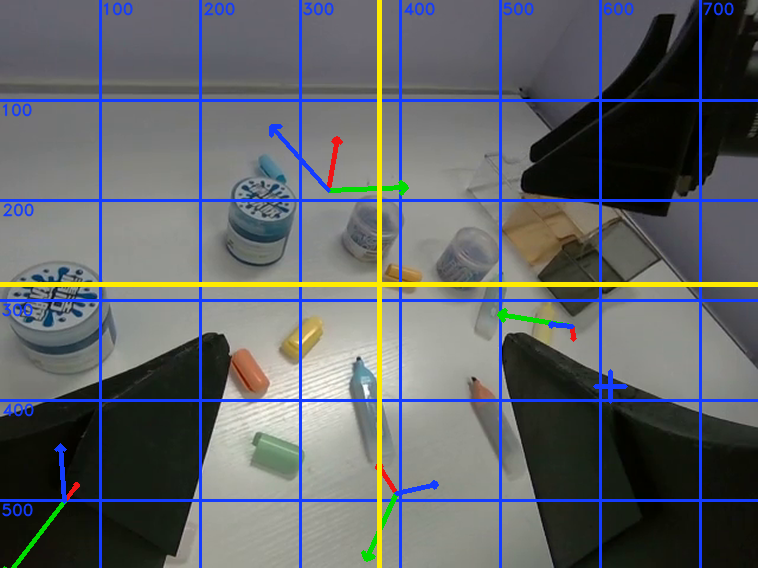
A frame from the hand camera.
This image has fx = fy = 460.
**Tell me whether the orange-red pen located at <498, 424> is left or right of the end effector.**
right

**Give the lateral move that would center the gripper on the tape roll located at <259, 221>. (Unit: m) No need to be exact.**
left 0.11 meters

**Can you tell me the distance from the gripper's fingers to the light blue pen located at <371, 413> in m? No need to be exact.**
roughly 0.29 meters

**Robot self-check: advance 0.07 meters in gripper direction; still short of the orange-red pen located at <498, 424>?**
yep

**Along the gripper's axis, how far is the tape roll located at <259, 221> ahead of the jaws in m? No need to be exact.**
roughly 0.24 meters

